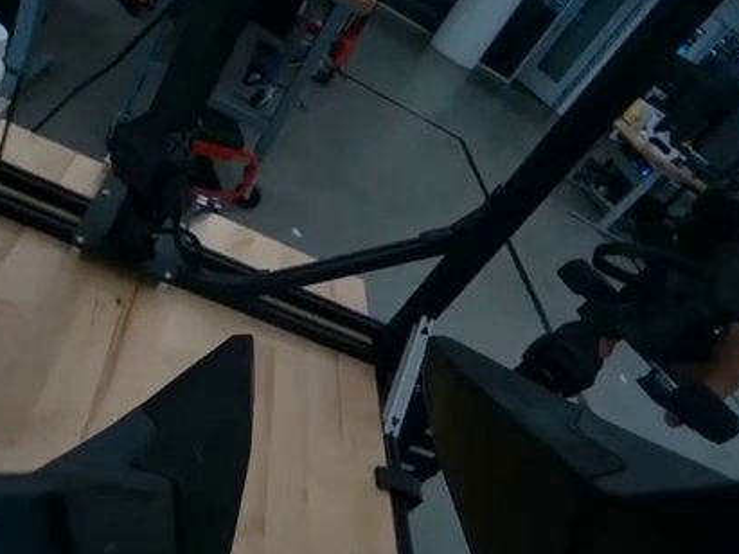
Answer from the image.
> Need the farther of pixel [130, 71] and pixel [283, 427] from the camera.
pixel [130, 71]
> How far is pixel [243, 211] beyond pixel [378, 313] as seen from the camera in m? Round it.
0.4
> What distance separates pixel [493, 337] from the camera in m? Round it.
3.2
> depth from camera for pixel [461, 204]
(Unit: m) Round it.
4.3
